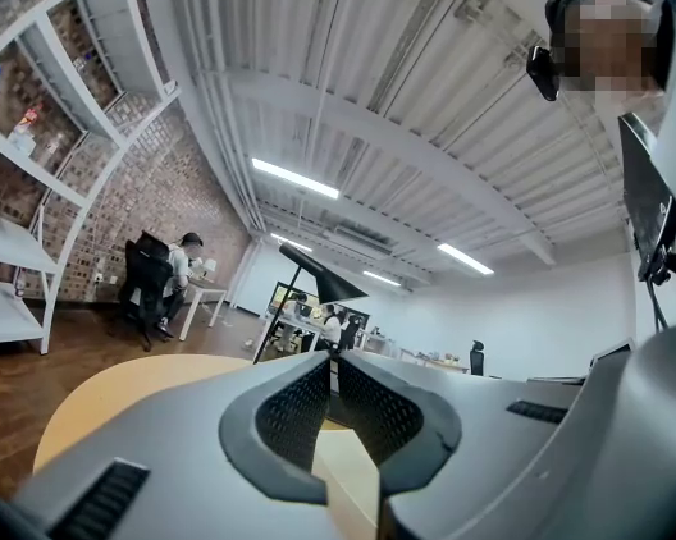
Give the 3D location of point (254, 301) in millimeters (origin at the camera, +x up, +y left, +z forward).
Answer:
(-922, 2376, 5270)

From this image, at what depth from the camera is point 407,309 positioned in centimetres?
546.6

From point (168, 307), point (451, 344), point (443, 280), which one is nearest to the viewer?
point (168, 307)

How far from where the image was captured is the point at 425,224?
3226 millimetres

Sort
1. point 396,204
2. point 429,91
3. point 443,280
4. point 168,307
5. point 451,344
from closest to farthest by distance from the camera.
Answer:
point 429,91, point 168,307, point 396,204, point 451,344, point 443,280

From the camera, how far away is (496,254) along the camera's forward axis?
10.516ft

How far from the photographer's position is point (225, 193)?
3361 millimetres

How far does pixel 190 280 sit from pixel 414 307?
5.236 meters

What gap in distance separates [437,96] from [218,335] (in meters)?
4.226

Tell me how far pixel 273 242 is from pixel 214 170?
110.10 inches

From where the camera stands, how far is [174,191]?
202.3 centimetres

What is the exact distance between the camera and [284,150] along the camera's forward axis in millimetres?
2554

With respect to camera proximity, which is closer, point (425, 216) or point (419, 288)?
point (425, 216)

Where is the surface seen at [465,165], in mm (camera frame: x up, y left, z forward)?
(1189, -1498, 1810)

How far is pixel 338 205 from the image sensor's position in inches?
129.35

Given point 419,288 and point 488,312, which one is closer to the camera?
point 488,312

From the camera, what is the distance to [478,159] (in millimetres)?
1659

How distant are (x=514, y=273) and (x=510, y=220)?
5.388 feet

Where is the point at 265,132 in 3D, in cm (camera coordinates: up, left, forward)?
(196.6, 106.1, 228.4)

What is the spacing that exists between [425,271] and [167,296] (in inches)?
213.32

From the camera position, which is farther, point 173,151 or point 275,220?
point 275,220

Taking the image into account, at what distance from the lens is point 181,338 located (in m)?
2.002

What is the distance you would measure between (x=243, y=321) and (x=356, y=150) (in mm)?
4340
